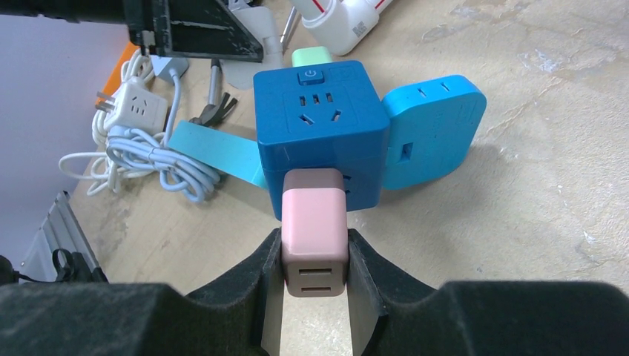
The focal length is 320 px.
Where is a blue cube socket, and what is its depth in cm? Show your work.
Position in the image: (322, 119)
Edges: (258, 147), (388, 130)
Size in the image = √((388 − 258)² + (147 − 130)²) = 131 px
Actual size ≈ 5.6 cm
Depth = focal length × actual size ÷ size in the image = 320 × 5.6 ÷ 131 = 13.7 cm
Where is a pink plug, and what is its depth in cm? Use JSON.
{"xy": [315, 255], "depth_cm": 11.6}
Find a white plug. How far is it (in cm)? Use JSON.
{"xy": [136, 110], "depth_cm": 41.2}
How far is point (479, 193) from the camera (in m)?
0.189
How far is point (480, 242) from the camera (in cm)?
18.1
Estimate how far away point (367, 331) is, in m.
0.072
